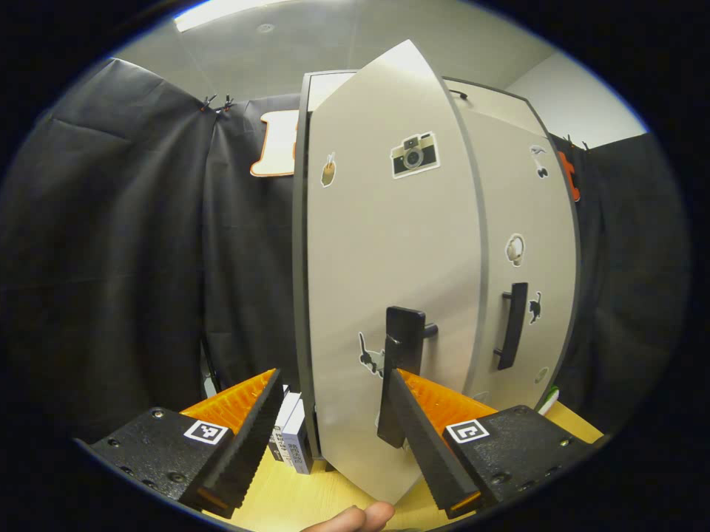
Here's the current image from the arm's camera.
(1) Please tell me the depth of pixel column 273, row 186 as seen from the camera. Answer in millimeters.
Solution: 671 mm
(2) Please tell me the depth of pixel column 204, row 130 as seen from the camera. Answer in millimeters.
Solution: 584 mm
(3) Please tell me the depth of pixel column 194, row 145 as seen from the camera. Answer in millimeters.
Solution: 547 mm
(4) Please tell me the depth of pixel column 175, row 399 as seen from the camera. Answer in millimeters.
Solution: 408 mm
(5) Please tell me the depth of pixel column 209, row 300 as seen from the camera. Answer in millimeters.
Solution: 629 mm
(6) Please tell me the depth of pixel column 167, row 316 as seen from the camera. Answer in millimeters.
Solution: 462 mm
